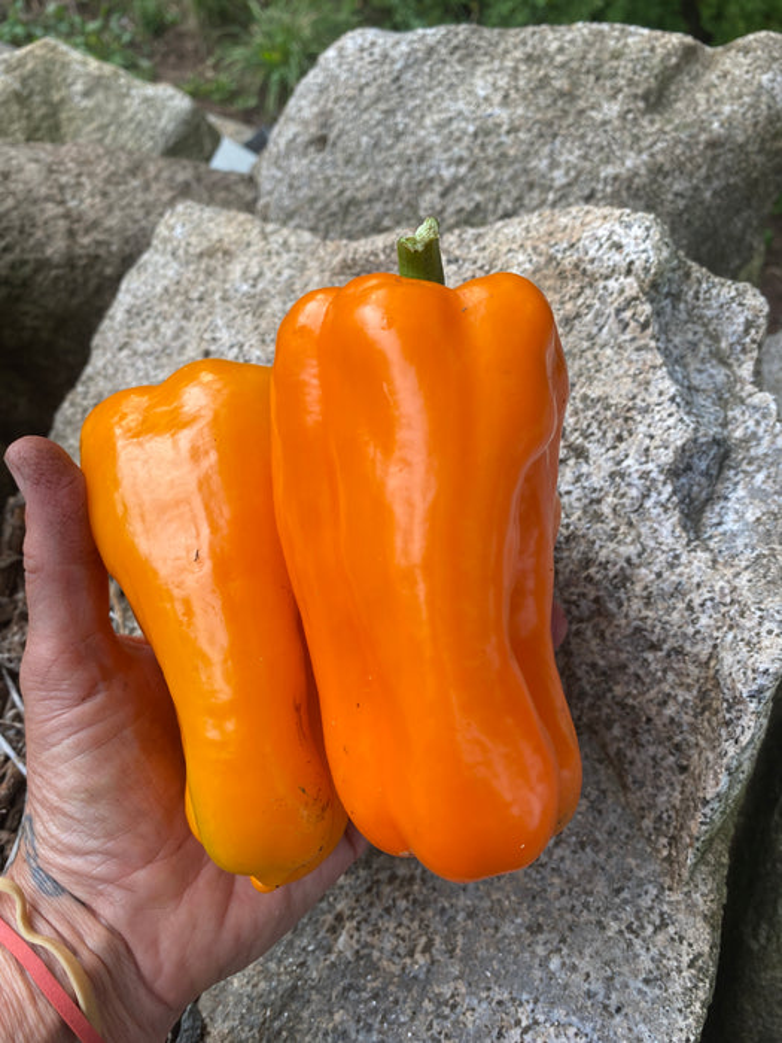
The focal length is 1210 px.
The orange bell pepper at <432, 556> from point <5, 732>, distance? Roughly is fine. 24 cm.
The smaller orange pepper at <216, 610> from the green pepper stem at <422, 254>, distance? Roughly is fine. 12 cm.
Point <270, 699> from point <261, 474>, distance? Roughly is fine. 7 cm.
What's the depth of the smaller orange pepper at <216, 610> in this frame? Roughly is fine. 35 cm.
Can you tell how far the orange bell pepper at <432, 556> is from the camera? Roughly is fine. 32 cm.
